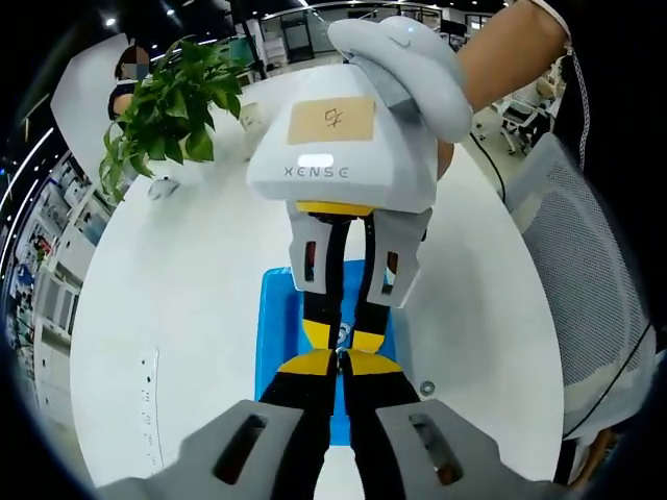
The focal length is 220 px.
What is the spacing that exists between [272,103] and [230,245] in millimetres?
673

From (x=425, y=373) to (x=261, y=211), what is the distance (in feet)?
1.078

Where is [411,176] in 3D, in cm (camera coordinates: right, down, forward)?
(2.0, -2.0, 5.5)

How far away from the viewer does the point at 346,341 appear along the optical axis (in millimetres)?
218

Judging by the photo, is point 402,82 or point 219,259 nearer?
point 402,82

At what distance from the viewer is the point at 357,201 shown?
0.065 m

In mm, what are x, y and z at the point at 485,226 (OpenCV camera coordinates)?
(217, -36, 270)

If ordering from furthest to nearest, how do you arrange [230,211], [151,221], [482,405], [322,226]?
[151,221] → [230,211] → [482,405] → [322,226]

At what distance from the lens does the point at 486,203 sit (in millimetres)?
292

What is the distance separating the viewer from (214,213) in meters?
0.366

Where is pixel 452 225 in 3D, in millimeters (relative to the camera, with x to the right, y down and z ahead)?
(162, -36, 280)

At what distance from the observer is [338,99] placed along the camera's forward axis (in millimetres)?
54

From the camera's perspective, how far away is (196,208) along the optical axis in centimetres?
38.6

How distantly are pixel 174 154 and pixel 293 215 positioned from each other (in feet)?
1.179

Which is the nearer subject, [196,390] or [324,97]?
[324,97]

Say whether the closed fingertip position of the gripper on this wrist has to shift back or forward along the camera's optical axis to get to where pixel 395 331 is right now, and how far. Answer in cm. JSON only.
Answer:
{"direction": "forward", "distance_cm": 10.3}

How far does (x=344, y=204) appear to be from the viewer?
7.1 centimetres

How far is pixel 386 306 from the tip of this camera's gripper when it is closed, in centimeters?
4.0

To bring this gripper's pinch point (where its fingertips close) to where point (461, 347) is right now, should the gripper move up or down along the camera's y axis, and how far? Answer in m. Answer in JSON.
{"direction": "down", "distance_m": 0.046}

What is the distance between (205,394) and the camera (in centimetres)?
19.5

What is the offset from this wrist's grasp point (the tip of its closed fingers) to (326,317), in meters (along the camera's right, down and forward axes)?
(-0.011, -0.014, 0.028)

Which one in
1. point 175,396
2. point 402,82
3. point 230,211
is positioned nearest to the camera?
point 402,82

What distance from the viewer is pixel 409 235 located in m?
0.118

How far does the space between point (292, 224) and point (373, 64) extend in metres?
0.105

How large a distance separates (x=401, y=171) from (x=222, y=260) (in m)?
0.316

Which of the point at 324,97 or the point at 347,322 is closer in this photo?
the point at 324,97

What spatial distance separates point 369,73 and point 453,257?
0.252 metres
